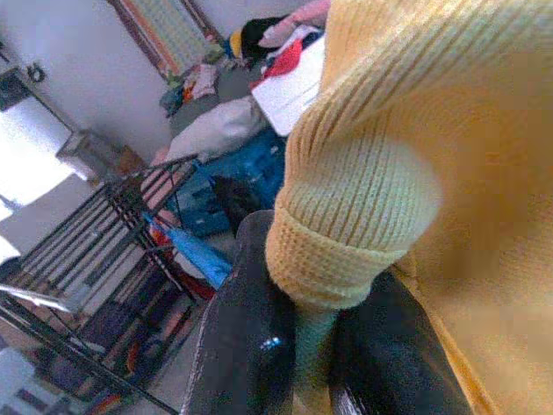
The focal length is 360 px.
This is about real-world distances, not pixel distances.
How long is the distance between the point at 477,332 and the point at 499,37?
2.59 inches

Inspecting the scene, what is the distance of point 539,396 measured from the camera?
0.08 meters

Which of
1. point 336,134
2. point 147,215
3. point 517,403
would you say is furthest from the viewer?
point 147,215

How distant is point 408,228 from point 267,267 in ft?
0.08

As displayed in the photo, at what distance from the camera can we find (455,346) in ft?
0.28

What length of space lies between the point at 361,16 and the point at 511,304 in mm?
72

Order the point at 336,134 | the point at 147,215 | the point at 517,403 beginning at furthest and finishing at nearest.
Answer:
the point at 147,215 > the point at 517,403 > the point at 336,134

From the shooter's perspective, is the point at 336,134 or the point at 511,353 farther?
the point at 511,353

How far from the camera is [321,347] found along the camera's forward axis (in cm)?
6.5

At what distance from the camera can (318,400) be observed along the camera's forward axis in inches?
2.73

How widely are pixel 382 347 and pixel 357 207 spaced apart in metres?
0.02

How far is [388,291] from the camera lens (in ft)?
0.21

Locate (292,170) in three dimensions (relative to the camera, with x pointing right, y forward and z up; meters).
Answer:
(0.003, 0.059, 0.006)

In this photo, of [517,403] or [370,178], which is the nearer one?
[370,178]

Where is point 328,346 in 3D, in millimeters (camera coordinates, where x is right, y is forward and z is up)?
(10, 65, -25)

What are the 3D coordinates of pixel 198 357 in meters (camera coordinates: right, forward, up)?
(-0.013, 0.059, -0.025)

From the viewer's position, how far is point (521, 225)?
75 millimetres

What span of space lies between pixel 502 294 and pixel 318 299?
52 millimetres

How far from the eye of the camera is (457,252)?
84mm

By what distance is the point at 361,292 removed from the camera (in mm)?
60

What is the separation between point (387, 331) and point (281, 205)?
2.7 cm

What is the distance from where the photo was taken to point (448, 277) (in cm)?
8.7
